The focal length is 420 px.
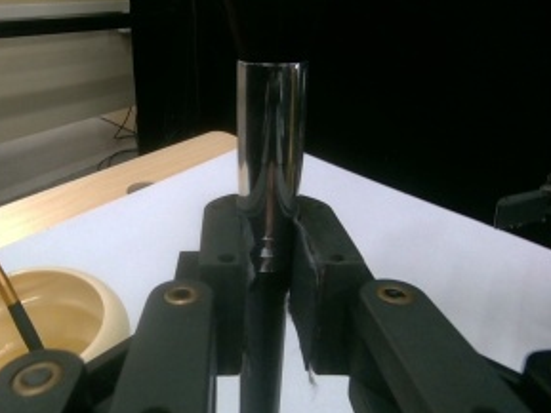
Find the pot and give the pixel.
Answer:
(58, 318)

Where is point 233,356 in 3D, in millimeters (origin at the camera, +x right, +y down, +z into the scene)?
(-8, 29, 79)

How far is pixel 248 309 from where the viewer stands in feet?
0.310

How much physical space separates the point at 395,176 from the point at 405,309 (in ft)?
3.557

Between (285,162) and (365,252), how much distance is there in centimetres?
40.8

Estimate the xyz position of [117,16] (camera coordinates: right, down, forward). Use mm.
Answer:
(-471, -570, 1177)

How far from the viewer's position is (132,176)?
22.56 inches

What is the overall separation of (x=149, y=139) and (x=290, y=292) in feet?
4.907

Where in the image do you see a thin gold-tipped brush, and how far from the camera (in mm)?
[6, 294], 216 mm

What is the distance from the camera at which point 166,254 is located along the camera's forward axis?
41.5 cm

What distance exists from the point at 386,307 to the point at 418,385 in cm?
1.6

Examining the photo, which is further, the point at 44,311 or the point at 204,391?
the point at 44,311

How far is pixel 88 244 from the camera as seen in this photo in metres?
0.404

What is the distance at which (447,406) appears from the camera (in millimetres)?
50

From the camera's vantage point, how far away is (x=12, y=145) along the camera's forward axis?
1.617 metres

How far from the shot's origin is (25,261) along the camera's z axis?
367 mm

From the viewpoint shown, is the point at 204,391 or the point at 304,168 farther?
the point at 304,168

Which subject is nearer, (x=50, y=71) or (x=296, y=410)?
(x=296, y=410)

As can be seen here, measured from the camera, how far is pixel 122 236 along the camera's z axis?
426 millimetres
